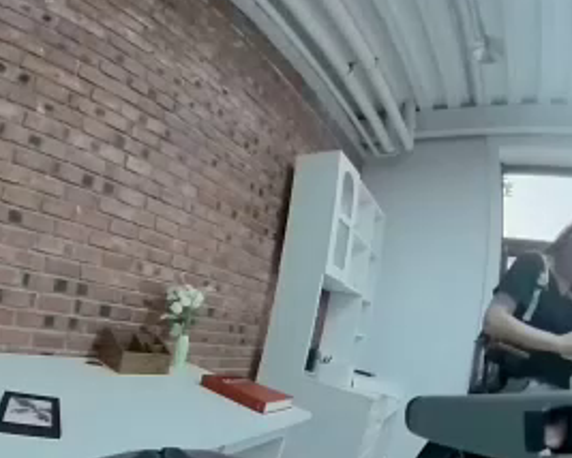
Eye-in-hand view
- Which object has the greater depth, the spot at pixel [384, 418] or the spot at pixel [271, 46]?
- The spot at pixel [271, 46] lies farther out.
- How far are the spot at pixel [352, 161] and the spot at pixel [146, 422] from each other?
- Approximately 8.8 feet.
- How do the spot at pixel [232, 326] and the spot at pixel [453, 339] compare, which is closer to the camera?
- The spot at pixel [232, 326].
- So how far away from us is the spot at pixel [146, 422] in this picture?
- Roughly 1.7 feet.
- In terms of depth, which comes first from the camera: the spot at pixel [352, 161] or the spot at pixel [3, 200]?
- It looks like the spot at pixel [3, 200] is nearer.
